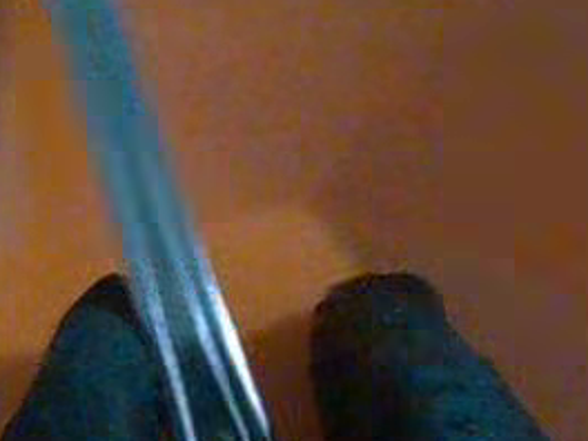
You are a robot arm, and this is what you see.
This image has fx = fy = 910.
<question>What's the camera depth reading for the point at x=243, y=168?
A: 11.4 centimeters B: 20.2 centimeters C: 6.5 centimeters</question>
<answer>A: 11.4 centimeters</answer>
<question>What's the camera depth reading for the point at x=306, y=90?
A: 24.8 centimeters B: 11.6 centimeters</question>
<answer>B: 11.6 centimeters</answer>
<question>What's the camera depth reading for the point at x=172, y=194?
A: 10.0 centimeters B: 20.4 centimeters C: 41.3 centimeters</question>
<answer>A: 10.0 centimeters</answer>
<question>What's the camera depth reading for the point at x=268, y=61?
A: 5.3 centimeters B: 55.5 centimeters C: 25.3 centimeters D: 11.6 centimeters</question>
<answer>D: 11.6 centimeters</answer>
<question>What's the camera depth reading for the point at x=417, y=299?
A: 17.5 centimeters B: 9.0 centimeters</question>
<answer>B: 9.0 centimeters</answer>
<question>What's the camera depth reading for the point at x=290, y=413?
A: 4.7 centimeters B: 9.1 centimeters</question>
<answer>B: 9.1 centimeters</answer>
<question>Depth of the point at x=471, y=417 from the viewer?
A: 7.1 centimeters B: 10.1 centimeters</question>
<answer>A: 7.1 centimeters</answer>
